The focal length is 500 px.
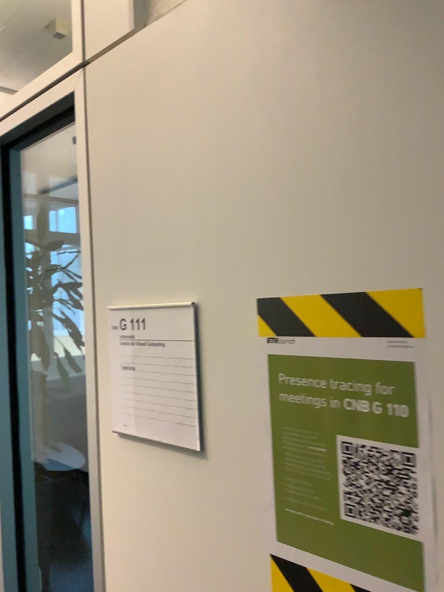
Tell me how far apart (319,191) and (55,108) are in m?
0.70

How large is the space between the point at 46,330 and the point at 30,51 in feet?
4.87

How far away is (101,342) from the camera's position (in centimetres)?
88

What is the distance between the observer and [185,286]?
724mm

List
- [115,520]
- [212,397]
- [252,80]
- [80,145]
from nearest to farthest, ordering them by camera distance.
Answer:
1. [252,80]
2. [212,397]
3. [115,520]
4. [80,145]

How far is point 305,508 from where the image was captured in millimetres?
586

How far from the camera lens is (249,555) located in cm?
65

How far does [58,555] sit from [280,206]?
3.68m

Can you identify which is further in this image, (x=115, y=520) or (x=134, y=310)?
(x=115, y=520)

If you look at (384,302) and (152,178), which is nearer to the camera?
(384,302)

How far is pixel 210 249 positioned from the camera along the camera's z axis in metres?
0.69

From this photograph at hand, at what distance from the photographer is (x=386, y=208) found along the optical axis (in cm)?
51

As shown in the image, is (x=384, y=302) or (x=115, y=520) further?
(x=115, y=520)

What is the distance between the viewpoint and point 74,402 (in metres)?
2.79

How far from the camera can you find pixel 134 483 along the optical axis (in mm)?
818

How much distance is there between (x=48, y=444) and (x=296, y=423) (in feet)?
8.20

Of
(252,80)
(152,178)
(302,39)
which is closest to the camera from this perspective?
(302,39)

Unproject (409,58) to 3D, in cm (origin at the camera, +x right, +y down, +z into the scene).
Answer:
(19, -23, 50)

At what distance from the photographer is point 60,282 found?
2.87m

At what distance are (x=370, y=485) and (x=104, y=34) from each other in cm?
82

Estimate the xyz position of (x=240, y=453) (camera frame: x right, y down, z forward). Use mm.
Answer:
(26, 217, 657)

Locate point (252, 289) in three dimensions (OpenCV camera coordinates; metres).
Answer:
(0.04, 0.00, 0.64)

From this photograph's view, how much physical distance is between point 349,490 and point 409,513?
0.07 m
